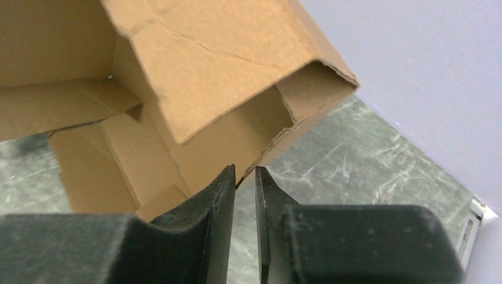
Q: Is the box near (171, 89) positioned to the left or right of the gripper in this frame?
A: Looks like left.
